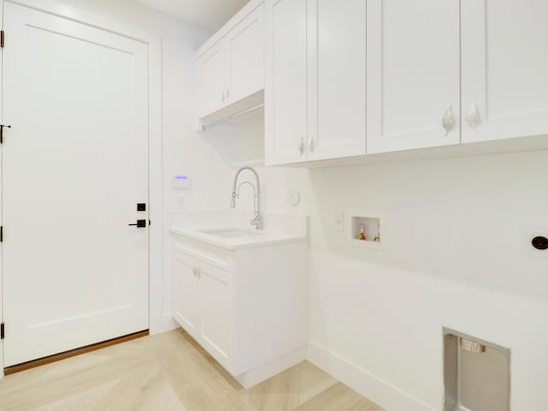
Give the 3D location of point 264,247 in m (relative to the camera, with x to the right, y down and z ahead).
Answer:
(-0.06, 0.26, 1.77)

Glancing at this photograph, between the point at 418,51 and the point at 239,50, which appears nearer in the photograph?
the point at 418,51

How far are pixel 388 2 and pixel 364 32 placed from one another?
13cm

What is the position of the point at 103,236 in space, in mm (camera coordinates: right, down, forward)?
(-1301, 235, 2167)

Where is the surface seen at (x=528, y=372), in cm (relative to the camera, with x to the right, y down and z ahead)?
(100, 66, 116)

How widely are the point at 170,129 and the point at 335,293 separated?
6.19 feet

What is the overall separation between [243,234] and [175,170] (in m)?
0.81

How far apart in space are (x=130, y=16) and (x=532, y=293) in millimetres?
3053

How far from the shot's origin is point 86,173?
209cm

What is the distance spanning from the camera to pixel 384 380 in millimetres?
1605

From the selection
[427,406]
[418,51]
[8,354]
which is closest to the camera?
[418,51]

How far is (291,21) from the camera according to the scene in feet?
5.24

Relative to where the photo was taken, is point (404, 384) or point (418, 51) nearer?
point (418, 51)

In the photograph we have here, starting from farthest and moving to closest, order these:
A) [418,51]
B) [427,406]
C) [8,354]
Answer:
[8,354] > [427,406] > [418,51]

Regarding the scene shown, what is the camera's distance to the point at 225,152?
2.80m

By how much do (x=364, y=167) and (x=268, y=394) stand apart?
144cm

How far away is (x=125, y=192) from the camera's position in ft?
7.39

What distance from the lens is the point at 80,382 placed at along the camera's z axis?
1.75 m

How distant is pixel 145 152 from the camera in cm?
234

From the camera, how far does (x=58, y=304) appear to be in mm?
1994

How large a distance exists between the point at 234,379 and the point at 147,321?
1.00 meters

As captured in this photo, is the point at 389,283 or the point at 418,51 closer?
the point at 418,51

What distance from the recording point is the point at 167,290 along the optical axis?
8.12ft
